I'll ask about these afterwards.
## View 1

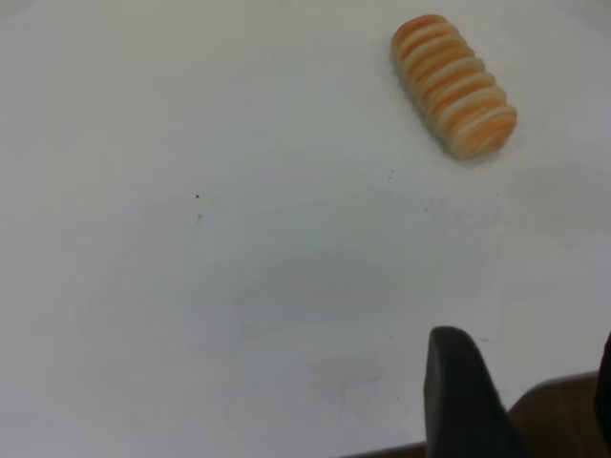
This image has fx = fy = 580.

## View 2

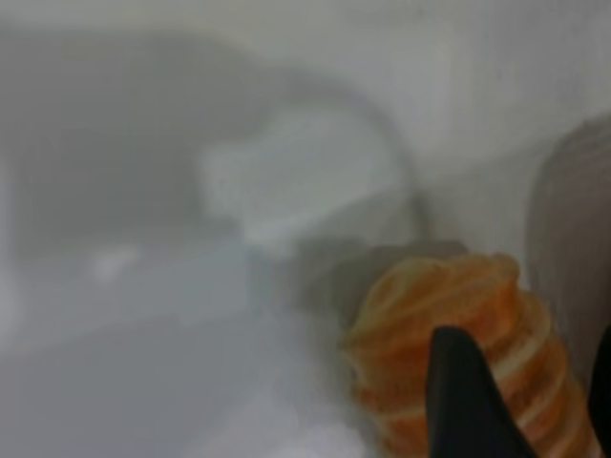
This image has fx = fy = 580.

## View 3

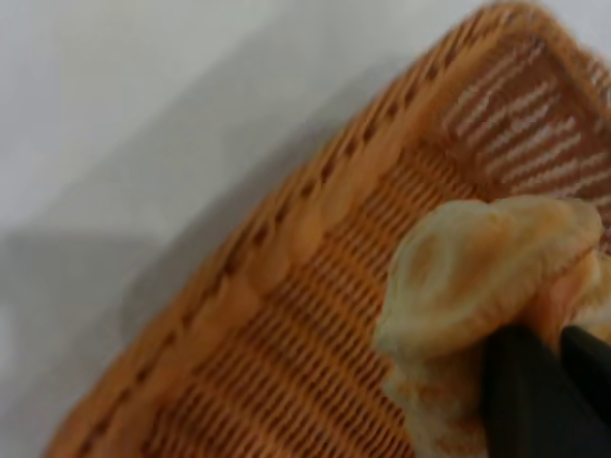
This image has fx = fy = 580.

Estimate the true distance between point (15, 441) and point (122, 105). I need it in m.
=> 0.163 m.
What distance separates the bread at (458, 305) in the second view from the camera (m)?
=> 0.162 m.
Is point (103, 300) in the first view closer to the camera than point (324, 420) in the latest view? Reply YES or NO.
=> NO.
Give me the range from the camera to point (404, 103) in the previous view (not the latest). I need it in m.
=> 0.192 m.
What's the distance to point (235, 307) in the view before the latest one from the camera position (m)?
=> 0.180 m.
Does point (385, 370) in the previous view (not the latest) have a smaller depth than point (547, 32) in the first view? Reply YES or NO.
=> YES.
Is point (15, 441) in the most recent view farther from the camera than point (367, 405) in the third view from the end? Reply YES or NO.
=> NO.
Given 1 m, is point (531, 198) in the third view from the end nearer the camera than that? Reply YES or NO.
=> YES.
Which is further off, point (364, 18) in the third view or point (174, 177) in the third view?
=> Point (364, 18) in the third view.
